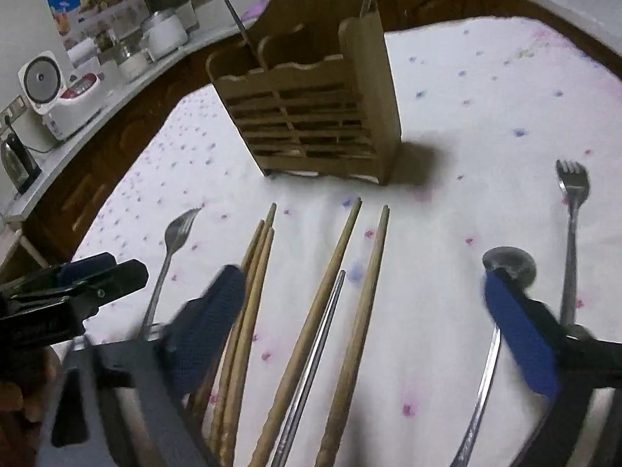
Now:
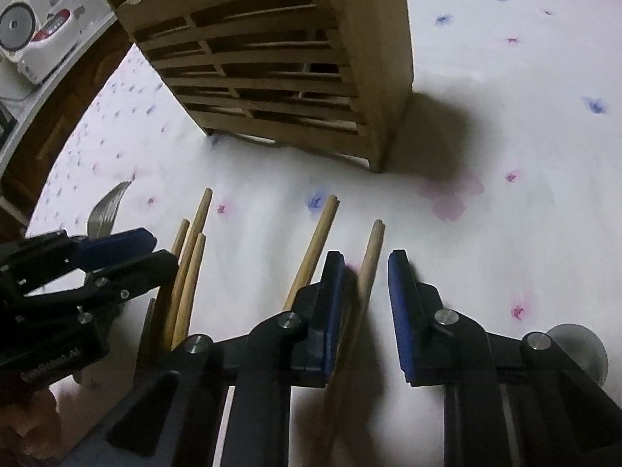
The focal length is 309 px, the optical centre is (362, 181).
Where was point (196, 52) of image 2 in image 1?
[276, 114]
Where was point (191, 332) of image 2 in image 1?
[265, 283]
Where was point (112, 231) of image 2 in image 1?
[188, 238]
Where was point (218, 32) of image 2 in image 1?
[294, 103]
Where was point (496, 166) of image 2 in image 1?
[451, 173]
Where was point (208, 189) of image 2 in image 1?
[273, 203]
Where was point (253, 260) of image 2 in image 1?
[310, 235]
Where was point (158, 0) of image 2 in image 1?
[257, 80]
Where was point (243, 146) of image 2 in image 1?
[294, 179]
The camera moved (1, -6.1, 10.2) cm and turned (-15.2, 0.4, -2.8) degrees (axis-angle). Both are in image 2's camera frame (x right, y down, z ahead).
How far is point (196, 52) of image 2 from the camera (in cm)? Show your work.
Same point in image 1: (276, 114)
Lens distortion: too large to triangulate
Depth by eye ~ 12.7 cm
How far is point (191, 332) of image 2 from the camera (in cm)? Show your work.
Same point in image 1: (265, 283)
Lens distortion: too large to triangulate
Depth by eye ~ 12.3 cm
